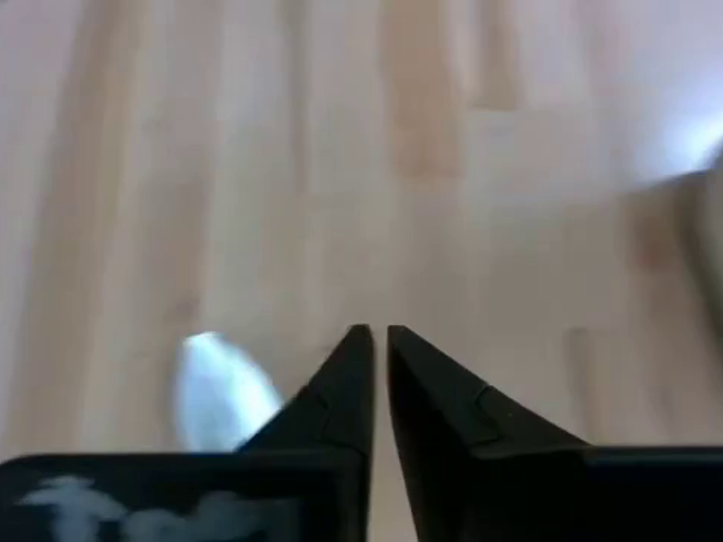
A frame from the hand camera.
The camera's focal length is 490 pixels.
Query: When you look at this photo, can you tell me which of the two, the surface at (552, 435) or the surface at (416, 300), is positioned farther away from the camera that took it?
a: the surface at (416, 300)
b: the surface at (552, 435)
Result: a
Query: When you look at this photo, can you tell me which of the two, the surface at (616, 73) or the blade at (222, 395), is positioned farther away from the camera that took it?
a: the surface at (616, 73)
b: the blade at (222, 395)
Result: a
Query: From where this photo was taken, how far away is the surface at (38, 238)?
a: 4.2 inches
b: 6.0 inches
c: 8.4 inches
d: 11.9 inches
Result: c
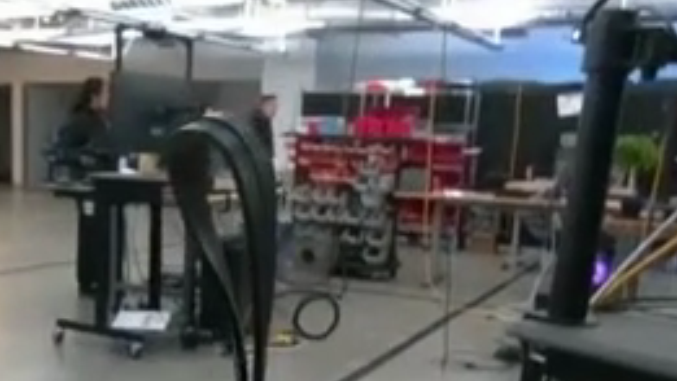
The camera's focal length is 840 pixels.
Query: When you look at this photo, can you tell me which of the two, the surface at (45, 92) or the surface at (647, 27), is positioned farther away from the camera that took it?
a: the surface at (45, 92)
b: the surface at (647, 27)
Result: a
Query: When you look at this photo, can you tell me which of the two, the surface at (569, 361) or the surface at (3, 213), is positioned farther away from the camera that took it?
a: the surface at (569, 361)
b: the surface at (3, 213)
Result: b
Query: From where this photo was taken, how far away is the surface at (29, 97)?
a: 230.2 inches
b: 416.5 inches
Result: a
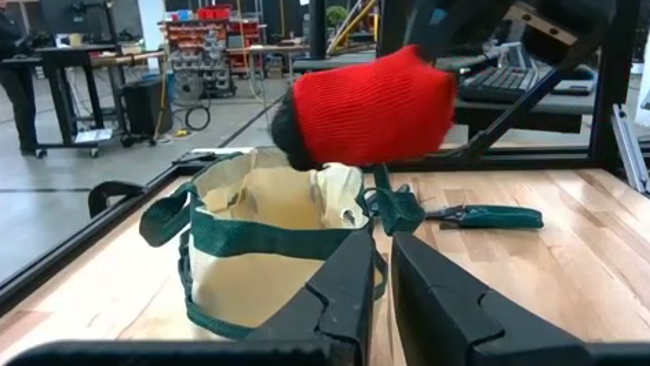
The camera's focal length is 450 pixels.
Query: When you look at this photo, can you tell me which of the two, the surface at (517, 359) or the surface at (119, 0), is positioned farther away from the camera that took it?
a: the surface at (119, 0)
b: the surface at (517, 359)
Result: a
Query: When you look at this photo, can you tell me which of the two, the surface at (634, 240) or the surface at (309, 128), is positioned farther away from the camera that took it?
a: the surface at (309, 128)
b: the surface at (634, 240)
Result: b
Query: From where this photo was taken, how far away is the surface at (110, 52)?
a: 140.7 inches
b: 52.6 inches
c: 32.2 inches
d: 86.0 inches
Result: a
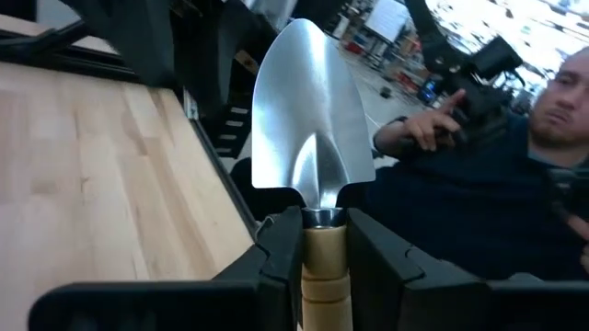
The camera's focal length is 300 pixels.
Query: When you look at this photo, can you tell me which of the two, the surface at (251, 294) or the trowel at (313, 146), is positioned farther away from the camera that took it?
a: the surface at (251, 294)
b: the trowel at (313, 146)
Result: b
Query: When you look at this photo, can you tell me which of the two, the surface at (278, 260) or the surface at (76, 86), is positioned farther away from the camera that took it?
a: the surface at (278, 260)
b: the surface at (76, 86)
Result: b
Query: From where this photo was taken, how far away is the surface at (196, 50)?
a: 3.9 inches
b: 7.8 inches
Result: b
